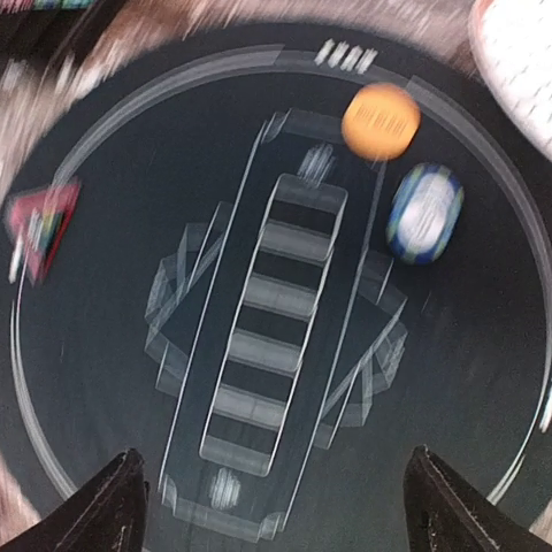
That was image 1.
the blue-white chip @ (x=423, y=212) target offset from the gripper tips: right: 88 mm, then up: 26 mm, then forward: 157 mm
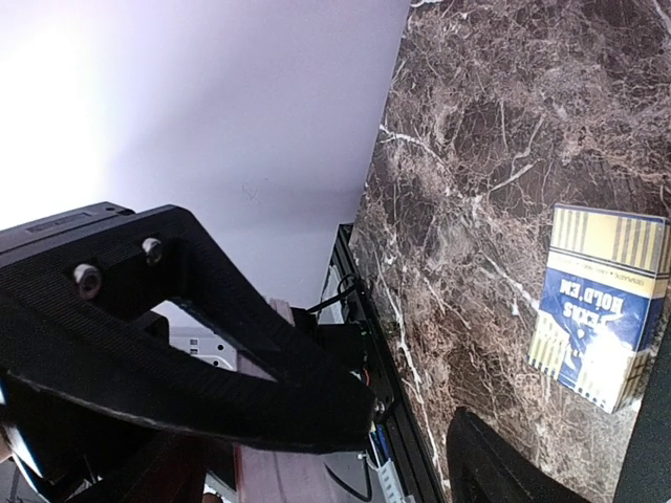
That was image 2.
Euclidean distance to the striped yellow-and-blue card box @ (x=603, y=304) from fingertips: 135 mm
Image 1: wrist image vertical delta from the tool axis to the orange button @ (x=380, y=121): up: 76 mm
